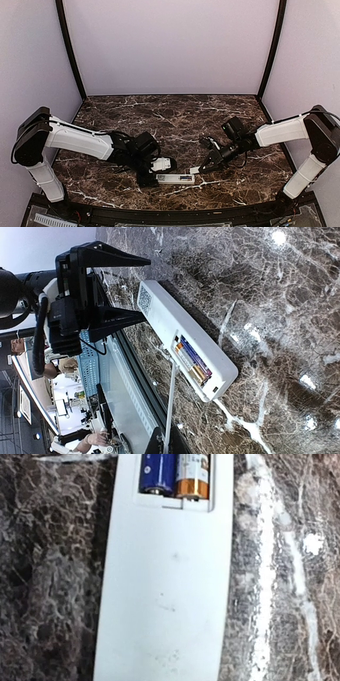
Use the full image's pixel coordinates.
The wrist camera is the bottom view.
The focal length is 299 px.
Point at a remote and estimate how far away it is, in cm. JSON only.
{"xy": [163, 619], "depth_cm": 8.0}
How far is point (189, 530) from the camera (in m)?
0.080
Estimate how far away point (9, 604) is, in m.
0.107
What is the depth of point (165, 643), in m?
0.080
